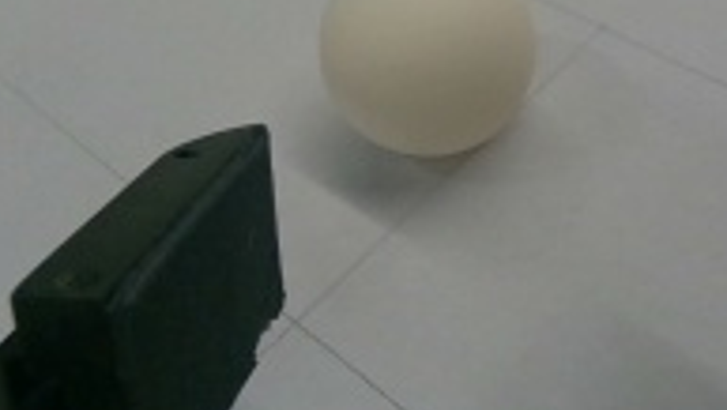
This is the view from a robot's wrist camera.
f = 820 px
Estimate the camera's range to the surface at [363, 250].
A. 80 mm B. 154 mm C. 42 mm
B
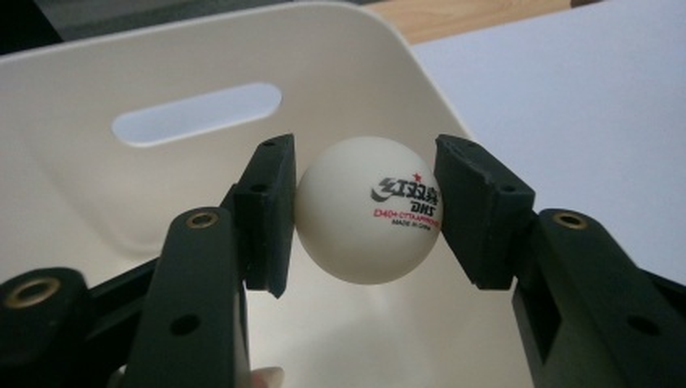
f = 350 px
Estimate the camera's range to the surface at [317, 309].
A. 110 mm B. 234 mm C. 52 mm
B
